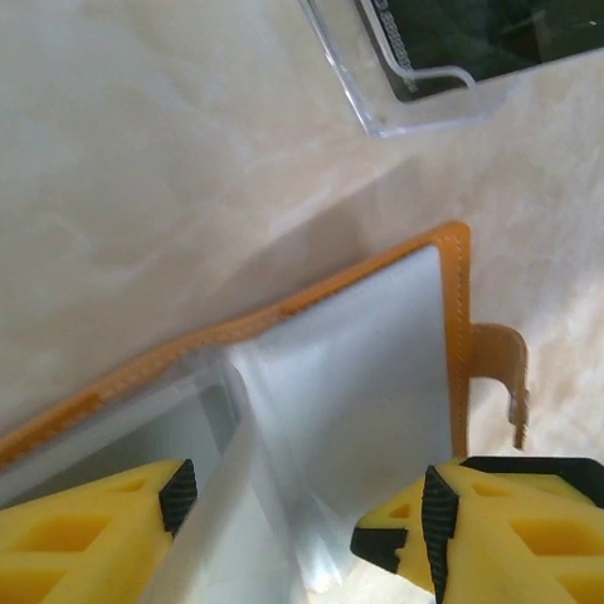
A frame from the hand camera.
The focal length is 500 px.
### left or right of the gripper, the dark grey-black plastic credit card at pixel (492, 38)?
right

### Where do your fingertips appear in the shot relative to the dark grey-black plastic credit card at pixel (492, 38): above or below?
below

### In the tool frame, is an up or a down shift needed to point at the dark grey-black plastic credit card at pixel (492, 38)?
up

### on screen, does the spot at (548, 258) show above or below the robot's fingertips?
above

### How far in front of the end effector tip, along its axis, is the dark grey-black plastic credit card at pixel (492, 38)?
0.055 m

